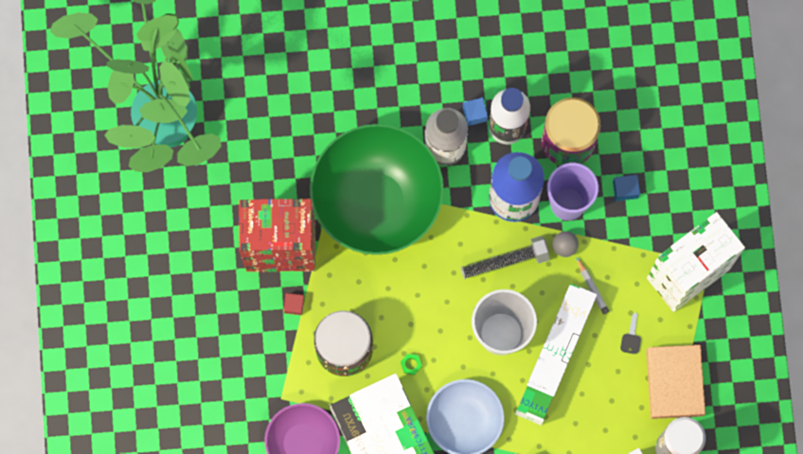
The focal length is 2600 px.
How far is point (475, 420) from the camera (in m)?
3.517
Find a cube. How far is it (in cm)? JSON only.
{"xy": [474, 112], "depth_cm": 357.5}
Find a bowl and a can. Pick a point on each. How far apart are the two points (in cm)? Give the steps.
Bowl: pixel (465, 417), depth ≈ 351.7 cm
Can: pixel (570, 131), depth ≈ 348.5 cm
Offset in the image plane ≈ 41.0 cm
Depth offset = 351.7 − 348.5 = 3.2 cm
Straight-line distance = √(offset in the image plane² + depth offset²) = √(41.0² + 3.2²) = 41.1 cm
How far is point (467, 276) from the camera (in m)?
3.537
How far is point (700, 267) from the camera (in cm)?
338.7
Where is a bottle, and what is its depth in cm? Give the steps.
Location: (516, 186)
Opposite edges: (491, 181), (540, 192)
Apparent span = √((540 − 491)² + (192 − 181)²) = 50 px
Actual span ≈ 6.6 cm
Depth = focal length × actual span ÷ apparent span = 2600 × 6.6 ÷ 50 = 343.2 cm
